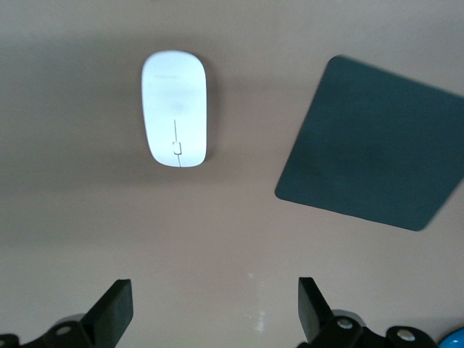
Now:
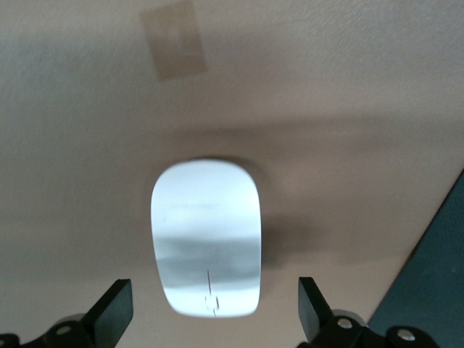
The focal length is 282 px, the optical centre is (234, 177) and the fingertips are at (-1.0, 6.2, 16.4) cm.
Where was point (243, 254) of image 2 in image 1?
[196, 110]
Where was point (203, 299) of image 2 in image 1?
[171, 143]
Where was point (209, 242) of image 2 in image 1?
[176, 100]
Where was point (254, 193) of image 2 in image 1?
[202, 72]
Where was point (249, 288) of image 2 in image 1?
[199, 138]
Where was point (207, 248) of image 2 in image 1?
[175, 104]
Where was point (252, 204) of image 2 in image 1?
[201, 78]
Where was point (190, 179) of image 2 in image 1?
[165, 60]
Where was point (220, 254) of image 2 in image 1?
[182, 109]
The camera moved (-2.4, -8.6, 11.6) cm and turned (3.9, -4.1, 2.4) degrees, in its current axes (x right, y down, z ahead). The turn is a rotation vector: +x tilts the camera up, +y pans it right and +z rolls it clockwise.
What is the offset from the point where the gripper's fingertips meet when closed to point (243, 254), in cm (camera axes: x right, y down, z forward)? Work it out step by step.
Same point in image 1: (196, 110)
Lens distortion: small
With the camera's turn undone = (196, 110) rotated by (-3.9, 4.1, -2.4) degrees = (214, 132)
Shift in y = 132 - 254 = -122 px
Pixels from centre = 132 - 177 = -45 px
Depth = (focal length · move down - pixels from centre · move ahead) / shift = (282 · (-8.6) - (-45) · 11.6) / (-122) = (-2425.2 - (-522)) / (-122) = -1903.2 / (-122) = 15.6 cm
Right of the camera = (x - centre x) · depth / focal length = (243 - 234) · 15.6 / 282 = 0.5 cm
Down from the camera = (y - centre y) · depth / focal length = (254 - 177) · 15.6 / 282 = 4.3 cm
From the fingertips = (right, down, depth) - fingertips = (0.5, 4.3, 15.6) - (-1.0, 6.2, 16.4) = (1.5, -1.9, -0.8) cm
Between the fingers? no
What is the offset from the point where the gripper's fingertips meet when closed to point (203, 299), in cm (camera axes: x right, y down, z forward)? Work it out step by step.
Same point in image 1: (171, 143)
Lens distortion: small
With the camera's turn undone = (171, 143) rotated by (-3.9, 4.1, -2.4) degrees = (191, 165)
Shift in y = 165 - 299 = -134 px
Pixels from centre = 165 - 177 = -12 px
Depth = (focal length · move down - pixels from centre · move ahead) / shift = (282 · (-8.6) - (-12) · 11.6) / (-134) = (-2425.2 - (-139.2)) / (-134) = -2286 / (-134) = 17.1 cm
Right of the camera = (x - centre x) · depth / focal length = (203 - 234) · 17.1 / 282 = -1.9 cm
Down from the camera = (y - centre y) · depth / focal length = (299 - 177) · 17.1 / 282 = 7.4 cm
From the fingertips = (right, down, depth) - fingertips = (-1.9, 7.4, 17.1) - (-1.0, 6.2, 16.4) = (-0.9, 1.2, 0.7) cm
Between the fingers? maybe
